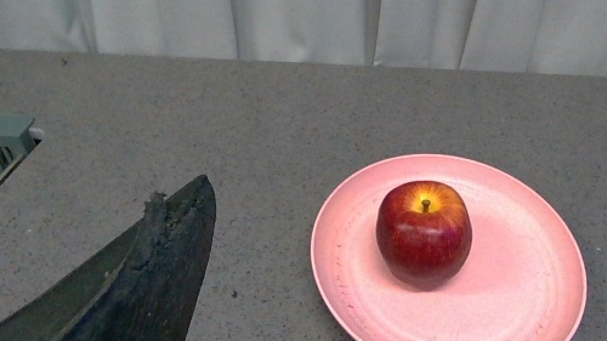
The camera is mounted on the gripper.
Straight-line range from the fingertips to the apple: 28 centimetres.
